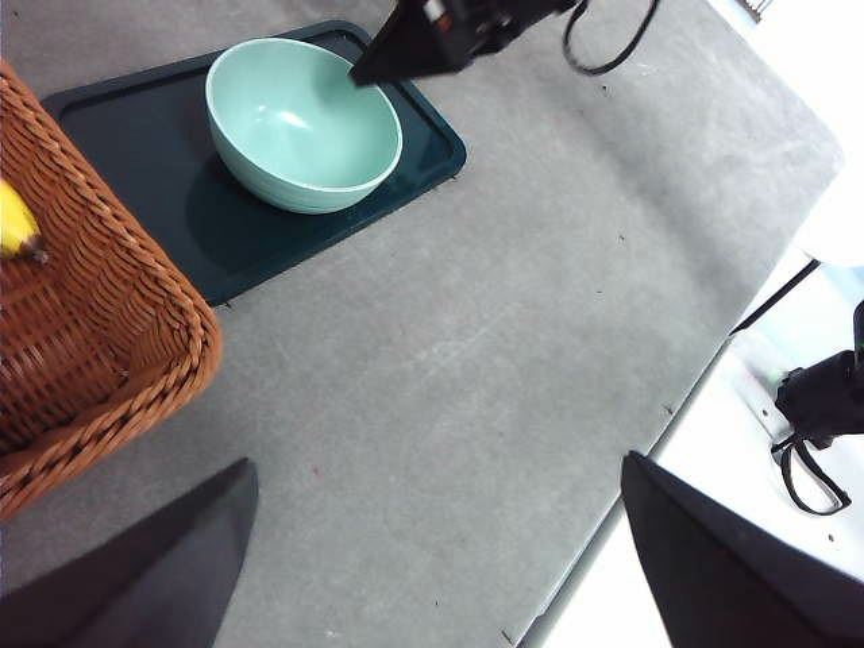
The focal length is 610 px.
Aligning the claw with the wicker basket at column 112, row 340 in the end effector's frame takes 6.7 inches to the left and 1.8 inches down.
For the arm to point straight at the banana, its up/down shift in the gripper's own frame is 0.3 inches up.
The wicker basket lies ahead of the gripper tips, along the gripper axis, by 7.4 inches.
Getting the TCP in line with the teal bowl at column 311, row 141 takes 3.7 inches to the left and 1.6 inches up.
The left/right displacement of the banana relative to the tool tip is 7.8 inches to the left.
